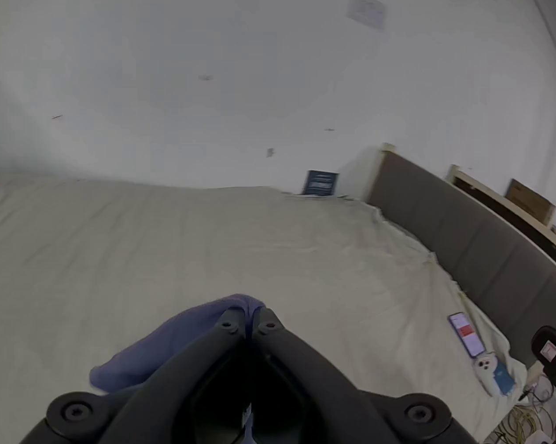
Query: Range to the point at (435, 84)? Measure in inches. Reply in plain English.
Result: Estimated at 45.7 inches.
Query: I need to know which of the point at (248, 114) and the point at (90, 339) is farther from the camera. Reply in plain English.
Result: I'd go with the point at (248, 114).
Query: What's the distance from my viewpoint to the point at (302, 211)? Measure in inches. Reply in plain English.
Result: The point at (302, 211) sits about 40.6 inches away.
